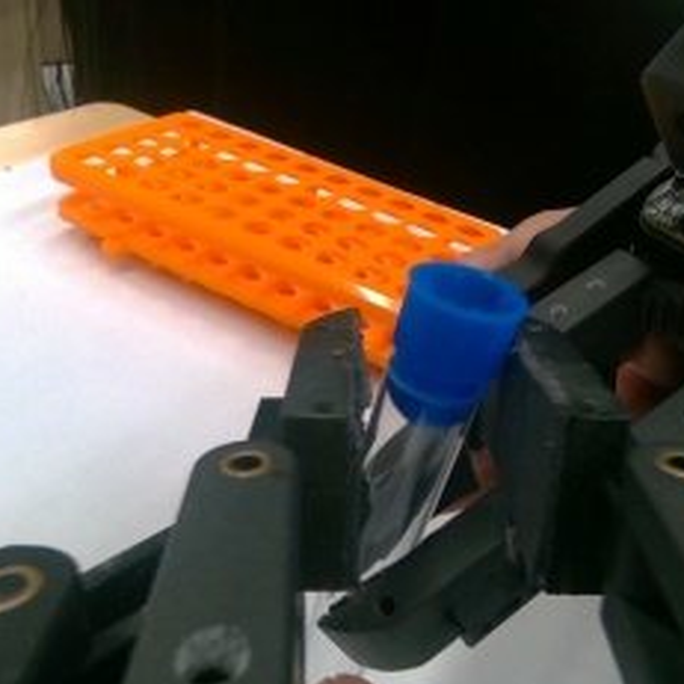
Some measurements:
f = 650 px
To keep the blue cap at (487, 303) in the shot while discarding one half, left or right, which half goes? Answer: Left
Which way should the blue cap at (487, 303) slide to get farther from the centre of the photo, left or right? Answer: Right
